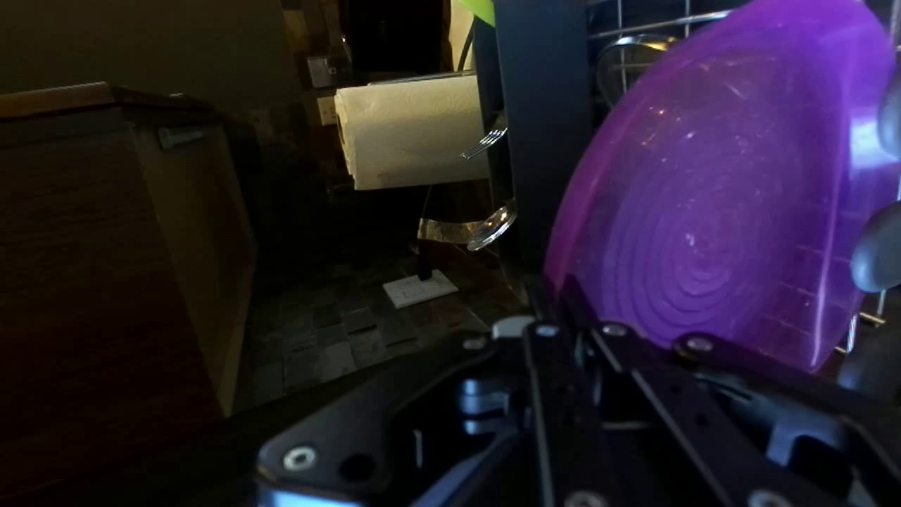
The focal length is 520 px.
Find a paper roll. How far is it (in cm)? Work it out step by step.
Position in the image: (408, 122)
Edge pixels: (405, 81), (416, 184)
Apparent span = √((416 - 405)² + (184 - 81)²) = 104 px
True span ≈ 13.4 cm
Depth = focal length · true span / apparent span = 520 · 13.4 / 104 = 67.0 cm
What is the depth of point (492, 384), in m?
0.121
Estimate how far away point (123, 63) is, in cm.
131.3
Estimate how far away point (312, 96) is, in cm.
147.8
